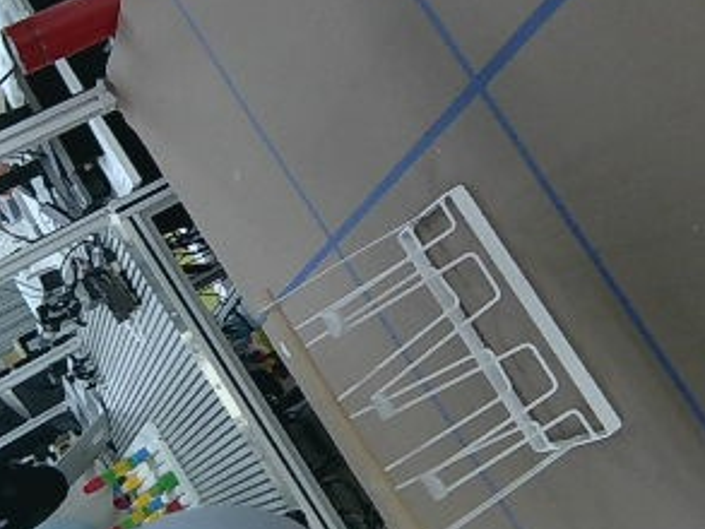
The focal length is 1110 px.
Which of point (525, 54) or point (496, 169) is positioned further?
point (496, 169)

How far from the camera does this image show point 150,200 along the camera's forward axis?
218.0cm

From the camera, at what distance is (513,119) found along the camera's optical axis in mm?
773

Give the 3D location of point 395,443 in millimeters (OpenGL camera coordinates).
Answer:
(51, -210, -1300)

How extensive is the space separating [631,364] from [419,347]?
32.3 cm

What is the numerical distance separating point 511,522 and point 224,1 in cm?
59.4

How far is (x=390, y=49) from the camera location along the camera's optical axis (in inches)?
33.96

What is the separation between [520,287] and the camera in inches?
34.33

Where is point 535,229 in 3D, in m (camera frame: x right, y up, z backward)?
(0.134, 0.026, -0.819)

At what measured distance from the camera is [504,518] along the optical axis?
1143 mm

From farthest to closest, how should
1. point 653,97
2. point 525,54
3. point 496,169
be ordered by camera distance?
1. point 496,169
2. point 525,54
3. point 653,97

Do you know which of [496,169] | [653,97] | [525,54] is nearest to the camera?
[653,97]

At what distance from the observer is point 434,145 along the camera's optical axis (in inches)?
34.67

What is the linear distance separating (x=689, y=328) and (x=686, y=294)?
0.030 metres

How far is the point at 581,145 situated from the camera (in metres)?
0.724

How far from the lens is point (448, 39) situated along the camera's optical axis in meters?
0.791

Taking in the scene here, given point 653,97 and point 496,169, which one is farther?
point 496,169

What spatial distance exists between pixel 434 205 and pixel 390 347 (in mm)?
290

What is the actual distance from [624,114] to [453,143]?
20.0 centimetres

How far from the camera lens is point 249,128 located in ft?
3.895

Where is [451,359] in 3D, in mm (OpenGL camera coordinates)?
(93, -90, -1049)

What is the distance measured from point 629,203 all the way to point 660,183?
37mm
